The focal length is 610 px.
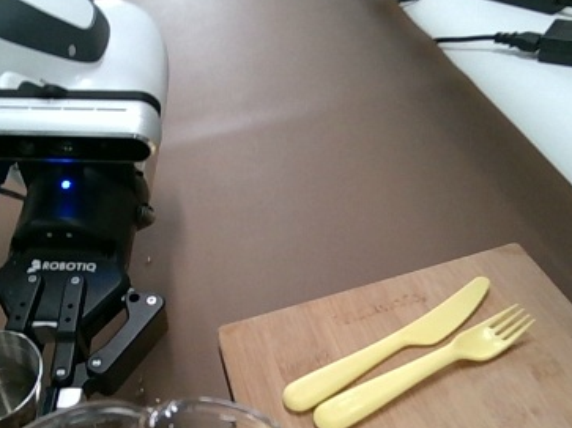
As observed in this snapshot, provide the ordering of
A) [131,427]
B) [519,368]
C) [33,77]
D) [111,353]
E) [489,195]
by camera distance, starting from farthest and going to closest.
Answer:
[489,195] > [519,368] > [33,77] > [111,353] > [131,427]

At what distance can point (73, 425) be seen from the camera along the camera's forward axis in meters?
0.144

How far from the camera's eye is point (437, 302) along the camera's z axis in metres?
0.445

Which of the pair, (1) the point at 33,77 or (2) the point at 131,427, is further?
(1) the point at 33,77

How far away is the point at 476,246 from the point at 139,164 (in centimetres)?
29.8

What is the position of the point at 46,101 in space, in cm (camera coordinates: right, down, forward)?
(-11.9, -5.6, 29.6)

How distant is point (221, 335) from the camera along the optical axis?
0.442 meters

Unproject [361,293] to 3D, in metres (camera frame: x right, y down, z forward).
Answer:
(0.055, 0.060, 0.461)

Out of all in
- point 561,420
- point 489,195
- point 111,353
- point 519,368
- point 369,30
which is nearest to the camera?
point 111,353

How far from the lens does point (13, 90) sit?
0.305 meters

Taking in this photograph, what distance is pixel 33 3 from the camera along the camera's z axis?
0.326 meters

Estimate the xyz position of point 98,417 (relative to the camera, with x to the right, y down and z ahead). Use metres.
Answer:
(-0.048, 0.053, 0.149)

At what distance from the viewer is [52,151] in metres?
0.293

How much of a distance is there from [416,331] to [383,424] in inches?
2.90

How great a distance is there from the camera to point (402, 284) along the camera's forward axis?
0.464m

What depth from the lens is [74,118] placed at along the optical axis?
285mm

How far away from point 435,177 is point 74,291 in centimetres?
38.7

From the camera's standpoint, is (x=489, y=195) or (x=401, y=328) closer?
(x=401, y=328)

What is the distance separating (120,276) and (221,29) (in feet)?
2.178

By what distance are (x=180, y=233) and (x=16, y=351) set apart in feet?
1.017

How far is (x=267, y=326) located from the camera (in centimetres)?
44.4

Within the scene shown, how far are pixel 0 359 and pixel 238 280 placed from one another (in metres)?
0.265

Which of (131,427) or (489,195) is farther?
(489,195)
